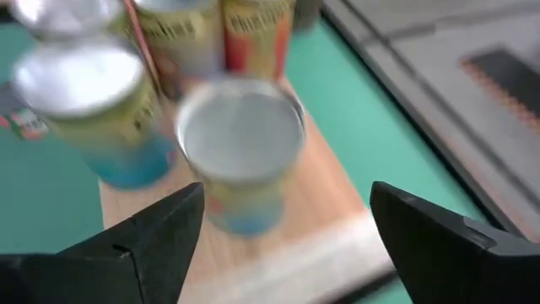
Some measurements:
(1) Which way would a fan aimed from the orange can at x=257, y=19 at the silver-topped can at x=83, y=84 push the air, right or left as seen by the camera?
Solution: left
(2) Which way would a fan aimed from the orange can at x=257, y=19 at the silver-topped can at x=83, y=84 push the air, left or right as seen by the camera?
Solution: left
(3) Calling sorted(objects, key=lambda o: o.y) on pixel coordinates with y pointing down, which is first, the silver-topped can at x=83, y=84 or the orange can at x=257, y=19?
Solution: the orange can
